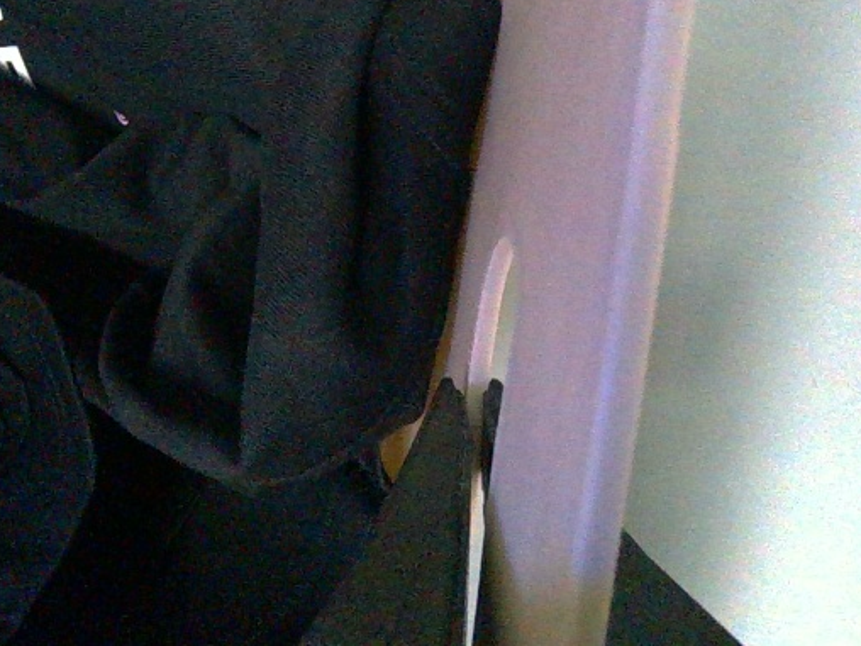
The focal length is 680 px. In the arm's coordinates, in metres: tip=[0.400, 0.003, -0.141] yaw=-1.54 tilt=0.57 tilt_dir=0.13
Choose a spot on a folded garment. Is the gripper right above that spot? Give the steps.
Folded garment: pixel (111, 172)
Spot straight below the gripper: (447, 377)
Offset right in the image ≈ -0.106 m
Offset up in the image ≈ 0.049 m
Image right, in the arm's axes = (cos(yaw), sin(yaw)) = (cos(-1.54), sin(-1.54)) = (0.031, -1.000)
Image up, in the arm's axes = (-sin(yaw), cos(yaw)) = (1.000, 0.031)
Move = offset right × image right + offset up × image up = -0.106 × (0.031, -1.000) + 0.049 × (1.000, 0.031) = (0.046, 0.108) m
Goal = tip + move = (0.400, 0.003) + (0.046, 0.108) = (0.446, 0.111) m
Length of the move = √(0.046² + 0.108²) = 0.117 m
Lined up (within 0.02 m)? 0.117 ≥ 0.02, so no
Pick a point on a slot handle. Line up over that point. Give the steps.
Slot handle: pixel (490, 309)
Spot straight below the gripper: (447, 377)
Offset right in the image ≈ 0.005 m
Offset up in the image ≈ 0.014 m
Image right, in the arm's axes = (cos(yaw), sin(yaw)) = (cos(-1.54), sin(-1.54)) = (0.031, -1.000)
Image up, in the arm's axes = (-sin(yaw), cos(yaw)) = (1.000, 0.031)
Move = offset right × image right + offset up × image up = 0.005 × (0.031, -1.000) + 0.014 × (1.000, 0.031) = (0.014, -0.005) m
Goal = tip + move = (0.400, 0.003) + (0.014, -0.005) = (0.414, -0.002) m
Length of the move = √(0.014² + (-0.005)²) = 0.015 m
Lined up to begin with (within 0.02 m)? 0.015 < 0.02, so yes
